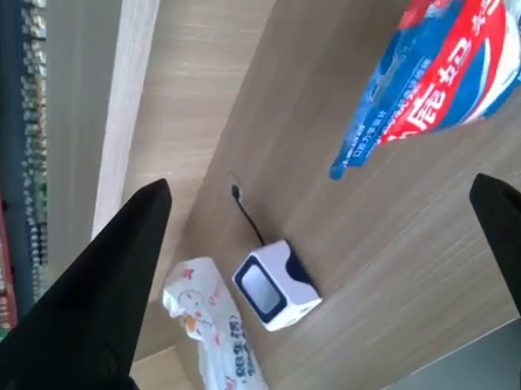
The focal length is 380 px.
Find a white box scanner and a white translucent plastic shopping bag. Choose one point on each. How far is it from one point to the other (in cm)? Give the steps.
White box scanner: pixel (272, 280), depth: about 53.8 cm
White translucent plastic shopping bag: pixel (197, 300), depth: about 67.0 cm
Difference across the image: about 15.0 cm
Depth difference = 67.0 - 53.8 = 13.2 cm
Distance = sqrt(difference across the image^2 + depth difference^2) = sqrt(15.0^2 + 13.2^2) = 20.0 cm
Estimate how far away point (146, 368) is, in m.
0.973
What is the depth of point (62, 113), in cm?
45.0
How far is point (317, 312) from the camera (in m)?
0.555
